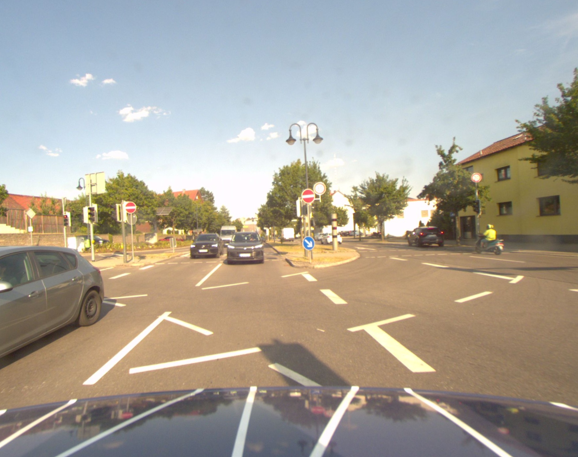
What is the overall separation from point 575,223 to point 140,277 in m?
25.2

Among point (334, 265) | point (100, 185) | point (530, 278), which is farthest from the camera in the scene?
point (100, 185)

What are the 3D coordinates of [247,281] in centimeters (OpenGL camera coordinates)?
(-149, -182, -1012)

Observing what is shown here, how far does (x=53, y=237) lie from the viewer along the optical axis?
3490cm

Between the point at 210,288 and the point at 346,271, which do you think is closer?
the point at 210,288

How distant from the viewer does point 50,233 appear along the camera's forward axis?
36.2m

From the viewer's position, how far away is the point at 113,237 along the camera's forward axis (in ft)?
148

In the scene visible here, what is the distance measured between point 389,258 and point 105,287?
1407cm

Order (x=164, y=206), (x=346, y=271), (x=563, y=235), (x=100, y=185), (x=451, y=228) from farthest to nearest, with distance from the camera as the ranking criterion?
(x=164, y=206) > (x=451, y=228) > (x=563, y=235) > (x=100, y=185) > (x=346, y=271)

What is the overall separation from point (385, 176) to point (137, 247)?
28.6 m

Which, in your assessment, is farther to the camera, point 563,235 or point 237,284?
point 563,235

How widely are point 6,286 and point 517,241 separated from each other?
96.7 ft

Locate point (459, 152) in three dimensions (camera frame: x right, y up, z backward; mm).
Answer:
(12352, 5622, -24150)

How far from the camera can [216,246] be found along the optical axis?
18571 mm

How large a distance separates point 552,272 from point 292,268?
898 cm

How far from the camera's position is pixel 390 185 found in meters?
36.4

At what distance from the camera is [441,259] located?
1610 cm

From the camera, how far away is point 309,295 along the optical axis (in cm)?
805

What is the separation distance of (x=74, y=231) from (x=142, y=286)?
1684 inches

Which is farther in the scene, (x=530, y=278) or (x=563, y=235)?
(x=563, y=235)

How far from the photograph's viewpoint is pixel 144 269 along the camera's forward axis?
13.8 metres

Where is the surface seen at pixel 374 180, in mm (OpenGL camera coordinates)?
(9868, 5759, -37811)

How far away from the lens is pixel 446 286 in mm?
9123
